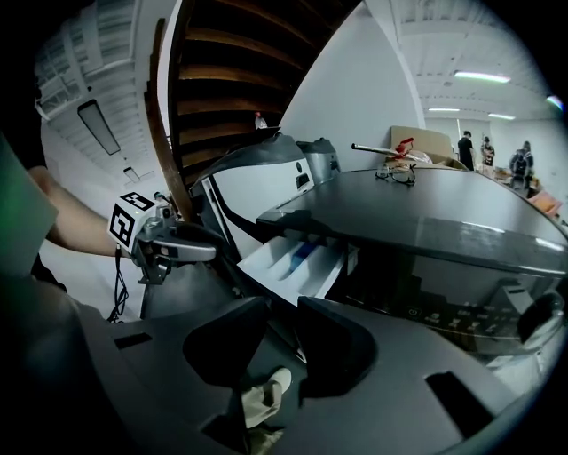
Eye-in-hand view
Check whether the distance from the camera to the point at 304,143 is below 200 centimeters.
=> Yes
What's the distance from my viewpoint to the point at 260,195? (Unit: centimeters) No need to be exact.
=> Depth: 50 centimeters.
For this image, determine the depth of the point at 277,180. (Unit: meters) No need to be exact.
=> It's 0.51 meters away.
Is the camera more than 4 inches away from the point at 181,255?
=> Yes
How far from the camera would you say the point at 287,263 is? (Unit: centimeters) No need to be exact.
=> I'd estimate 22 centimeters.
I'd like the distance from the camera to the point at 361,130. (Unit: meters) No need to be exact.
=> Looks like 1.02 meters.
